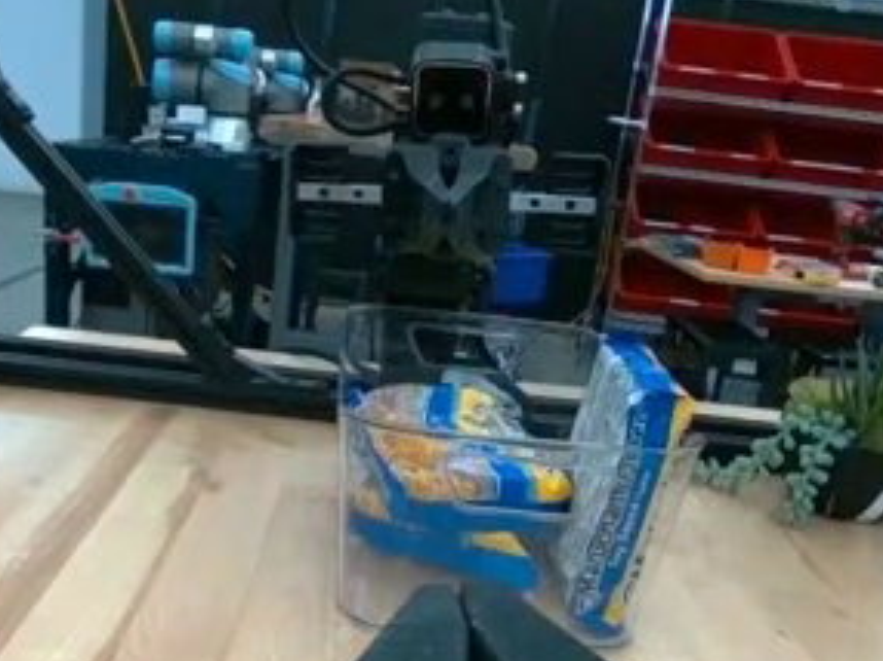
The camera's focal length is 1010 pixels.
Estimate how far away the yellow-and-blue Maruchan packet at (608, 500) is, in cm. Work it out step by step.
Real span ≈ 13.0 cm
Edge pixels: (573, 616), (652, 356)
Apparent span = √((652 − 573)² + (616 − 356)²) = 272 px
Distance = focal length × real span / apparent span = 1010 × 13.0 / 272 = 48.3 cm
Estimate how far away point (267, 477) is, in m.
0.638
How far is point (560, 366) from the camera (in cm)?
54.9
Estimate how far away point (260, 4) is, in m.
3.732
